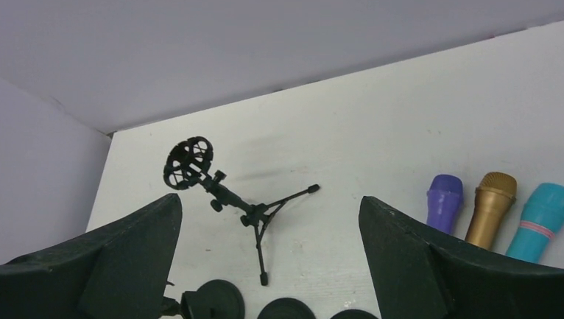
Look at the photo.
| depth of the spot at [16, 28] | 24.0 in |
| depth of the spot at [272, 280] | 21.9 in |
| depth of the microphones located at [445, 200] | 18.2 in |
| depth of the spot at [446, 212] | 18.0 in |
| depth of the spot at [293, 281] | 21.4 in |
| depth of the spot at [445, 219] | 18.0 in |
